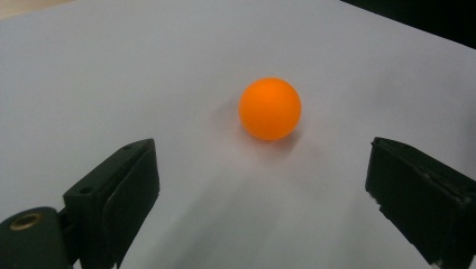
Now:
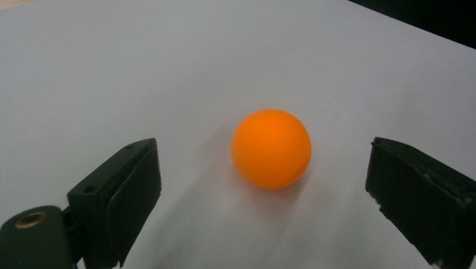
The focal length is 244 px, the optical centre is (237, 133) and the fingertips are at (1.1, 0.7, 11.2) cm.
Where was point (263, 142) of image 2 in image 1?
[264, 101]
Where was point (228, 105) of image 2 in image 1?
[233, 84]
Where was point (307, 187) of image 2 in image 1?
[300, 143]
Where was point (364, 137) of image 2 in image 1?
[347, 107]
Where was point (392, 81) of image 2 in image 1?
[374, 65]
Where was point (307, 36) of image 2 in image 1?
[301, 29]
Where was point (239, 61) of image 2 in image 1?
[241, 49]
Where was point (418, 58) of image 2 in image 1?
[399, 48]
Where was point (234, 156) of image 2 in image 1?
[241, 116]
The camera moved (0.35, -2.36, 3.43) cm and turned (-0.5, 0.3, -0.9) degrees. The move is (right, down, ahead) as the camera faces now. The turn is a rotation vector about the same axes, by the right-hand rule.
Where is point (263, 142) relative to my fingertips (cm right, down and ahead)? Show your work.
In image 1: (264, 101)
Lens distortion: small
Corrected for the turn = (264, 101) rotated by (0.5, -0.3, 0.9) degrees = (263, 99)
Parallax in y = 99 - 142 = -43 px
Pixels from centre = 99 - 133 = -34 px
Depth = (focal length × move down - pixels from centre × move ahead) / parallax = (244 × (-2.36) - (-34) × 3.43) / (-43) = (-575.84 - (-116.62)) / (-43) = -459.22 / (-43) = 10.7 cm
Right of the camera = (x - centre x) × depth / focal length = (263 - 237) × 10.7 / 244 = 1.1 cm
Down from the camera = (y - centre y) × depth / focal length = (142 - 133) × 10.7 / 244 = 0.4 cm
Offset = (right, down, depth) - fingertips = (1.1, 0.4, 10.7) - (1.1, 0.7, 11.2) = (0.0, -0.3, -0.5) cm
If I closed now, would that point be between the fingertips? yes
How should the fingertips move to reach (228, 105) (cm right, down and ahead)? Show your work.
In image 1: (233, 84)
Lens distortion: small
Corrected for the turn = (233, 84) rotated by (0.5, -0.3, 0.9) degrees = (233, 82)
Parallax in y = 82 - 105 = -23 px
Pixels from centre = 82 - 133 = -51 px
Depth = (focal length × move down - pixels from centre × move ahead) / parallax = (244 × (-2.36) - (-51) × 3.43) / (-23) = (-575.84 - (-174.93)) / (-23) = -400.91 / (-23) = 17.4 cm
Right of the camera = (x - centre x) × depth / focal length = (228 - 237) × 17.4 / 244 = -0.6 cm
Down from the camera = (y - centre y) × depth / focal length = (105 - 133) × 17.4 / 244 = -2.0 cm
Offset = (right, down, depth) - fingertips = (-0.6, -2.0, 17.4) - (1.1, 0.7, 11.2) = (-1.7, -2.7, 6.2) cm
If I closed now, would that point be between the fingertips? no
